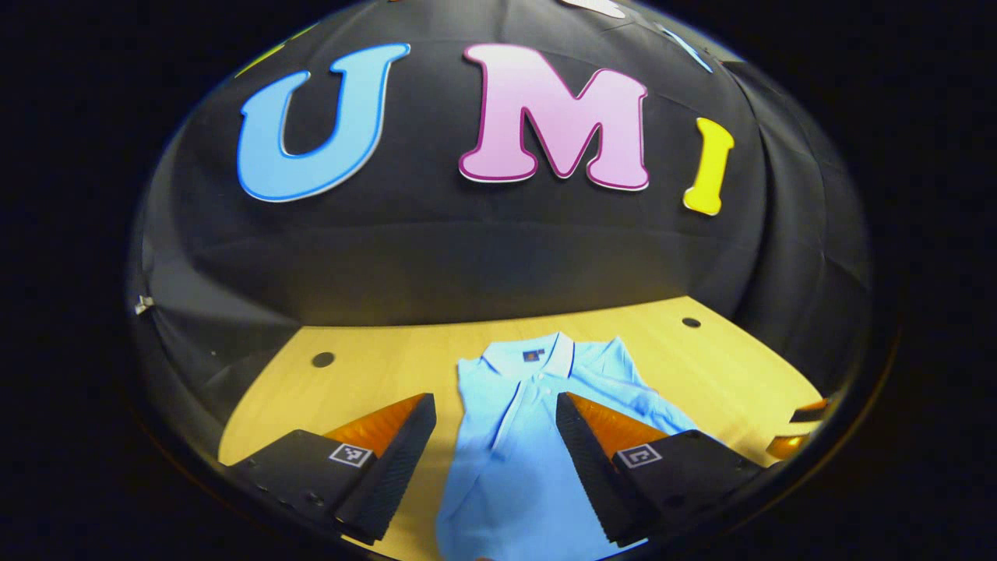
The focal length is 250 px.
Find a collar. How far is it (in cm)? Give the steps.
Location: (503, 353)
Opposite edges: (482, 356), (573, 355)
Size in pixels = sqrt((573 - 482)^2 + (356 - 355)^2) = 91 px
True size ≈ 15.6 cm
Depth = focal length * true size / size in pixels = 250 * 15.6 / 91 = 42.9 cm
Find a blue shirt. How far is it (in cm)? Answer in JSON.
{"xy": [517, 474], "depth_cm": 19.7}
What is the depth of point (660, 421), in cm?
23.9
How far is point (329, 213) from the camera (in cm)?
30.7
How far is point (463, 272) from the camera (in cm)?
43.6
